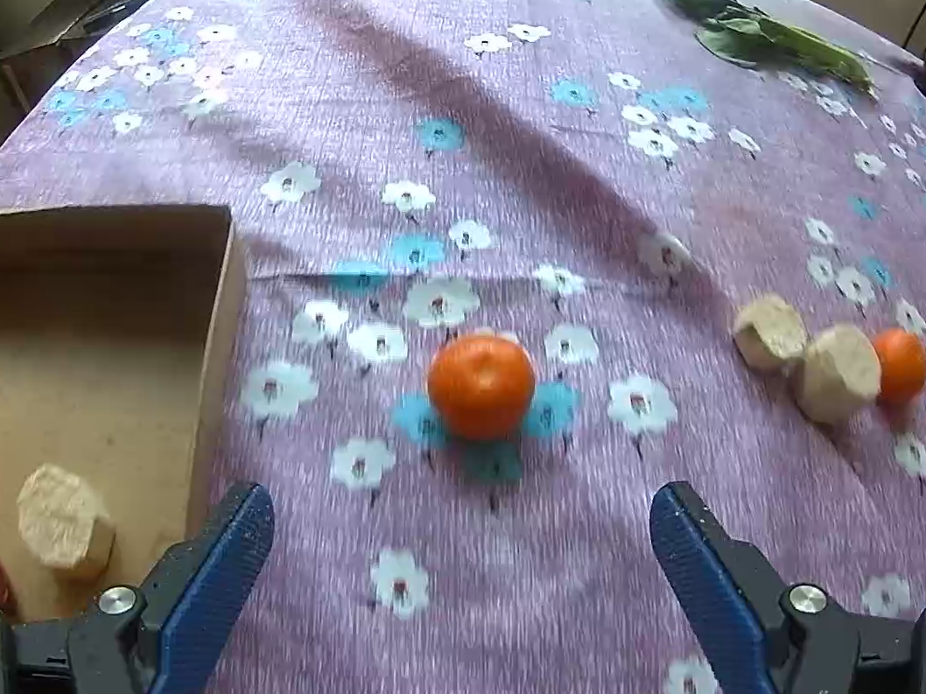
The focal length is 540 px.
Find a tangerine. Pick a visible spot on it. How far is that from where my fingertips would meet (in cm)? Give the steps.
Where the fingertips would meet: pixel (462, 478), depth ≈ 13.1 cm
Tangerine: pixel (481, 375), depth ≈ 16.4 cm
Ahead = object depth - fingertip depth = 16.4 - 13.1 = 3.3 cm
Right of the fingertips ≈ 0.6 cm
Down from the fingertips ≈ -2.4 cm
Distance = sqrt(ahead^2 + right^2 + down^2) = sqrt(3.3^2 + 0.6^2 + (-2.4)^2) = 4.1 cm
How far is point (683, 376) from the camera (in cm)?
19.4
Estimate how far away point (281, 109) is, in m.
0.26
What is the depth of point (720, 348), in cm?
20.0
